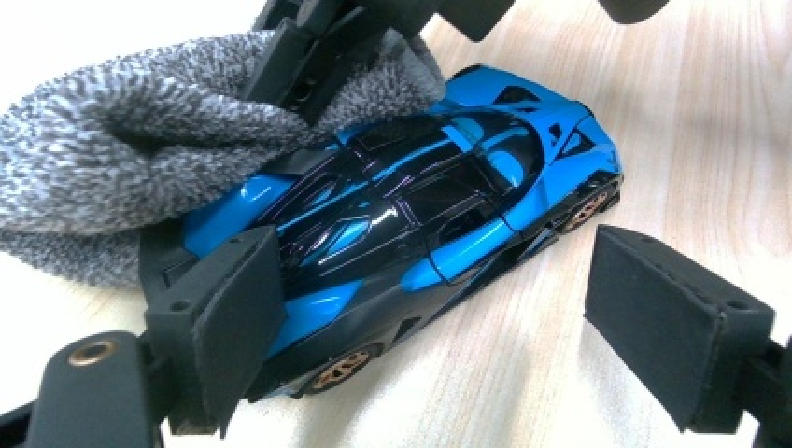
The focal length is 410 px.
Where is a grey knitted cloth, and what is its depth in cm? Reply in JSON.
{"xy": [133, 137], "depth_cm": 10.4}
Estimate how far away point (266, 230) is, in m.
0.085
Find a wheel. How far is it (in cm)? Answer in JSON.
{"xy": [353, 361], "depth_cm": 10.7}
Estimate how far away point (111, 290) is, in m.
0.134
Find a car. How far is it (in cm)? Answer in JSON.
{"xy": [408, 210], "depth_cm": 11.0}
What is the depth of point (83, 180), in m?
0.097
